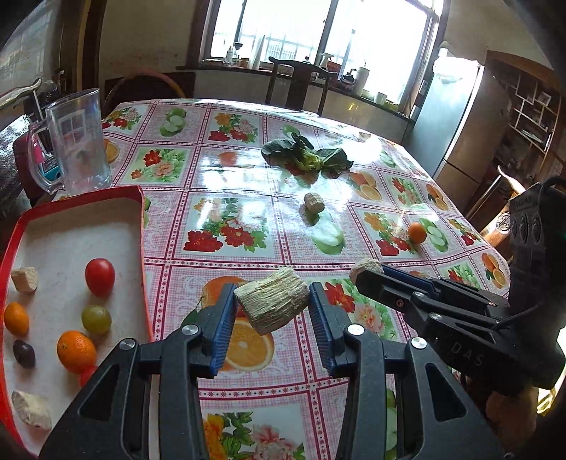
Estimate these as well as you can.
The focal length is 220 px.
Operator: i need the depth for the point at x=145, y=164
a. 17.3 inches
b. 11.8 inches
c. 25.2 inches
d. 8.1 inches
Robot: b
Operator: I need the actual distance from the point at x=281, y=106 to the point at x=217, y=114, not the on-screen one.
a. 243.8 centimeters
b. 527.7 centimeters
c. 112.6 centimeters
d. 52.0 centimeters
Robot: c
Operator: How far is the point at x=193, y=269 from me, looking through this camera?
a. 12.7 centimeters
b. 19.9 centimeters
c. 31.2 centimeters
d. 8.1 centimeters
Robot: b
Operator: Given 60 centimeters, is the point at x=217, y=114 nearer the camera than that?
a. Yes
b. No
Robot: a
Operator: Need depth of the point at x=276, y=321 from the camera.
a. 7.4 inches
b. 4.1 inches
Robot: b
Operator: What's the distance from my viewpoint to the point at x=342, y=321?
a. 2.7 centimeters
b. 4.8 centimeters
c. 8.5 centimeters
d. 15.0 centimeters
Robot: c
